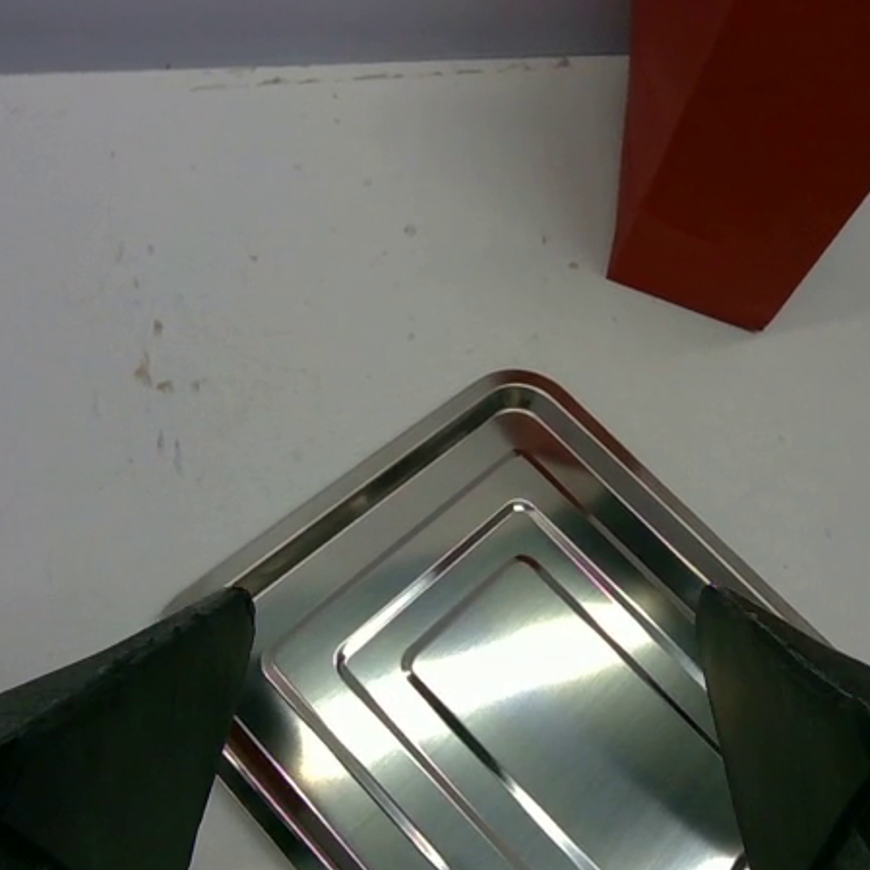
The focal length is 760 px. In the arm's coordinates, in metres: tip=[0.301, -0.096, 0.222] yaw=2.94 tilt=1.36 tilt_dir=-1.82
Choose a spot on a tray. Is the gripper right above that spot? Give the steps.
Tray: pixel (533, 719)
Where the gripper would land: (393, 757)
Offset right in the image ≈ 0.063 m
Offset up in the image ≈ 0.019 m
Image right, in the arm's axes = (cos(yaw), sin(yaw)) = (cos(2.94), sin(2.94)) = (-0.980, 0.200)
Image up, in the arm's axes = (-sin(yaw), cos(yaw)) = (-0.200, -0.980)
Move = offset right × image right + offset up × image up = 0.063 × (-0.980, 0.200) + 0.019 × (-0.200, -0.980) = (-0.066, -0.006) m
New position = tip + move = (0.301, -0.096) + (-0.066, -0.006) = (0.235, -0.102) m
Distance to move = √((-0.066)² + (-0.006)²) = 0.066 m
Lined up (within 0.02 m)? 0.066 ≥ 0.02, so no
